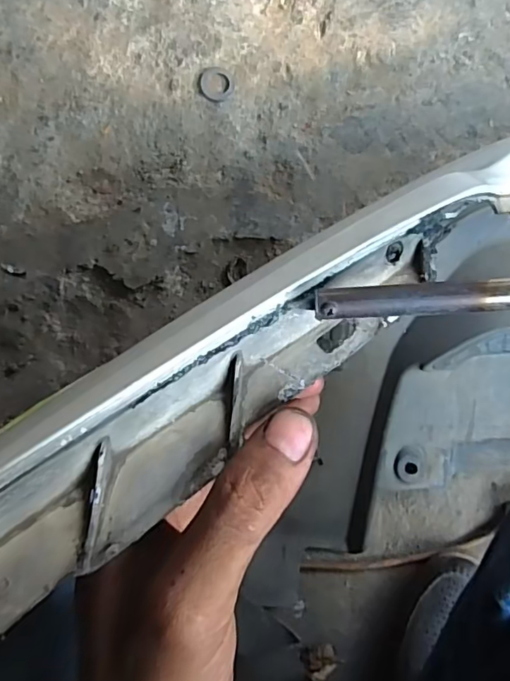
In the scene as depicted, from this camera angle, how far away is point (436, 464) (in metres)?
0.612

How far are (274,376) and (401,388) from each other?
1.440ft

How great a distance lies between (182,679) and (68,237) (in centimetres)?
56.1

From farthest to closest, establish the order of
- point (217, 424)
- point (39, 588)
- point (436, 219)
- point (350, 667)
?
point (350, 667) > point (436, 219) > point (217, 424) > point (39, 588)

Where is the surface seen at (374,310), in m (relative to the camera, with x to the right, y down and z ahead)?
(0.041, -0.011, 0.180)

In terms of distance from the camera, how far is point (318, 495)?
2.069ft

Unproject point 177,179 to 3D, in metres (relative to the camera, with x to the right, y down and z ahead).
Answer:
(-0.094, -0.198, 0.640)

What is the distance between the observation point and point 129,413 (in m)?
0.177

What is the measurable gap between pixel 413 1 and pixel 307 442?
0.681 m

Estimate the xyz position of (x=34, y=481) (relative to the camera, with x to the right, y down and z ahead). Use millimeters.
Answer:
(-65, 41, 170)

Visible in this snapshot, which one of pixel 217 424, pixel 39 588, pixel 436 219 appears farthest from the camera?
pixel 436 219

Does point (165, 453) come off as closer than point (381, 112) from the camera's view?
Yes

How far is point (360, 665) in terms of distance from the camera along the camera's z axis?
0.610 m

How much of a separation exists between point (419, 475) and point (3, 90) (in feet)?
2.279

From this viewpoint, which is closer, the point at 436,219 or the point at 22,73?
the point at 436,219

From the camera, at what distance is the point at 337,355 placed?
20.1 centimetres

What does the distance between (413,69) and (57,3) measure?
47.3 centimetres

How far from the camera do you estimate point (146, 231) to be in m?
0.633

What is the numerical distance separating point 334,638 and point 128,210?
53.2 cm

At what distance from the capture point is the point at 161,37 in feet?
2.145

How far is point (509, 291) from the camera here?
0.167 metres

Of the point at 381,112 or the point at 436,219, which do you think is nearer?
the point at 436,219

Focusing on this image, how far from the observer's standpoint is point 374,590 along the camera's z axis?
0.623 meters
